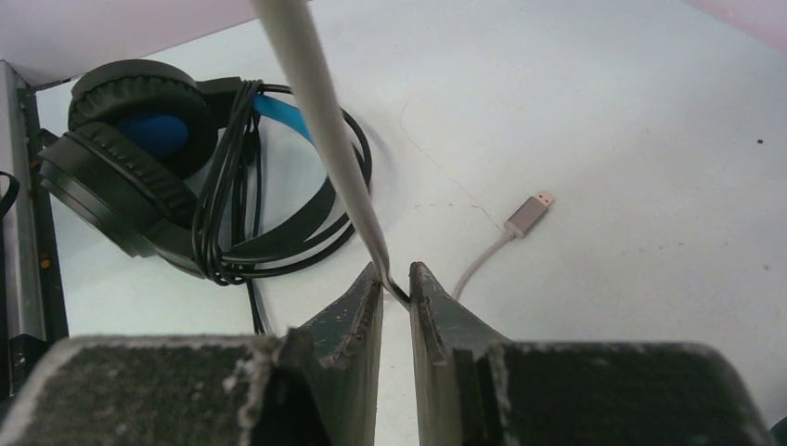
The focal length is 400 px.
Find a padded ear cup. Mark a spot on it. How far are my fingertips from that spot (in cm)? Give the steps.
Where the fingertips would meet: at (394, 271), depth ≈ 14.9 cm
Padded ear cup: at (162, 188), depth ≈ 25.2 cm
Ahead = object depth − fingertip depth = 25.2 − 14.9 = 10.3 cm
Right of the fingertips ≈ -14.8 cm
Down from the fingertips ≈ -4.0 cm
Straight-line distance = √(ahead² + right² + down²) = √(10.3² + (-14.8)² + (-4.0)²) = 18.5 cm
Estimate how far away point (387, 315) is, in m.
0.278
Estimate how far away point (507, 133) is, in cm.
36.9
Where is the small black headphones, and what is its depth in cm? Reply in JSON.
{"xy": [148, 116], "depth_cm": 28.9}
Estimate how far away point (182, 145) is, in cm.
32.9
